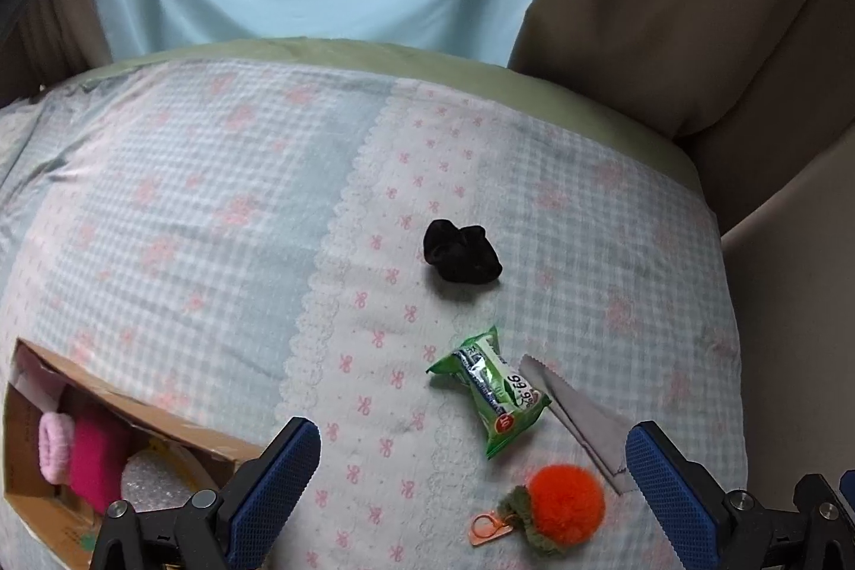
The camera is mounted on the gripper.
If the camera pans steadily, which direction, left or right, keeps the orange pompom keychain in view the longest?
right
If this photo were flipped vertically, which side would the cardboard box seen at (178, 436) be on, left or right?
left
Does the left half of the photo contain more or less of the orange pompom keychain than the right half?
less
Which side should I shove the grey cloth seen at (587, 424) from, left or right, so it slides out of the frame across the more distant side edge?
right
